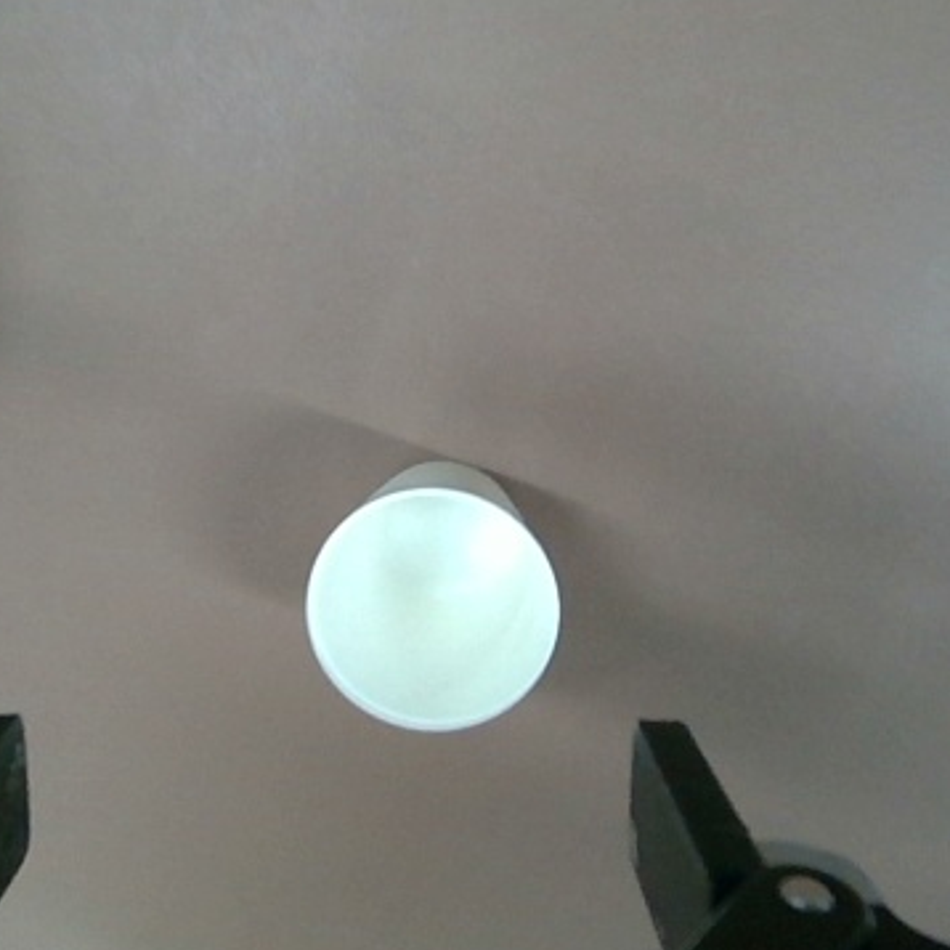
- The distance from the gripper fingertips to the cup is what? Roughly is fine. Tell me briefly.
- The fingertips are 16 cm from the cup.
